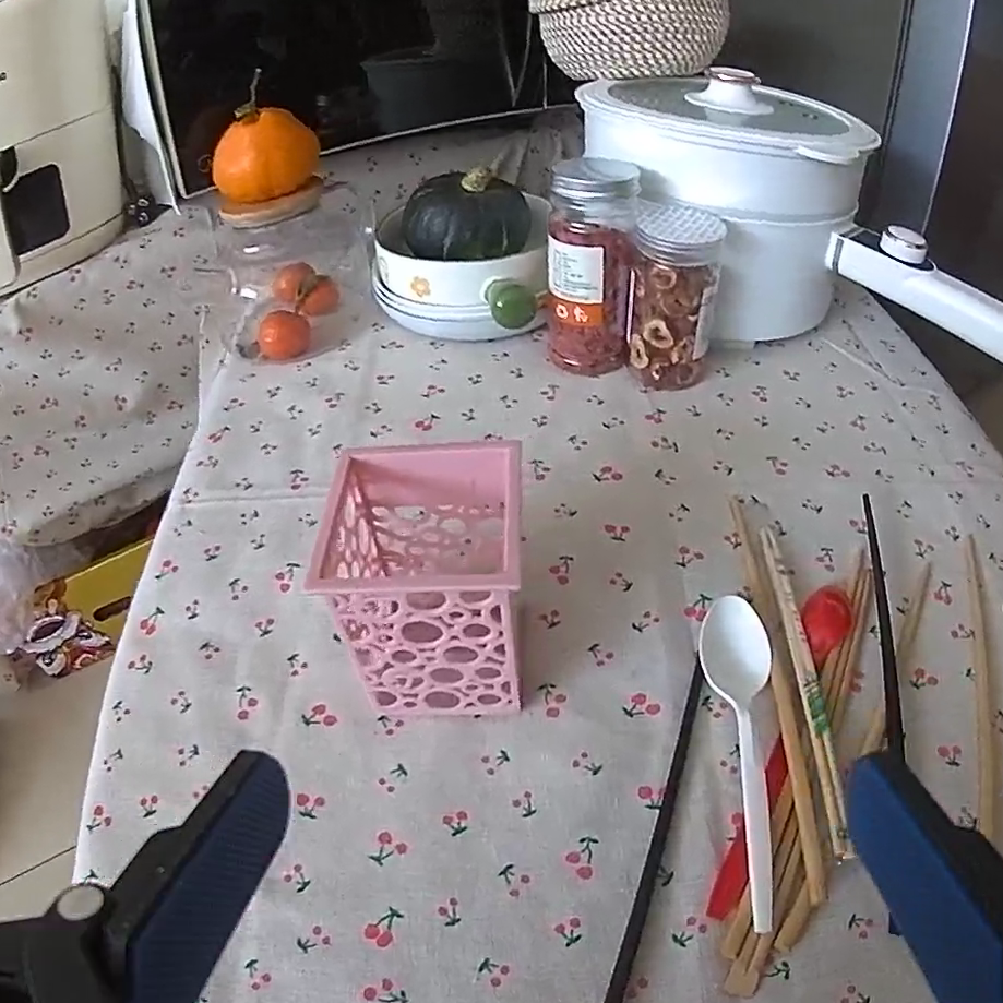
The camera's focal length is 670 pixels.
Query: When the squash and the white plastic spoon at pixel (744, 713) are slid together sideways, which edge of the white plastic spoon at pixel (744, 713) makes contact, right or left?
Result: left
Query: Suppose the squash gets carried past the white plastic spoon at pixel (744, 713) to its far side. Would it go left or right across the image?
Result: right
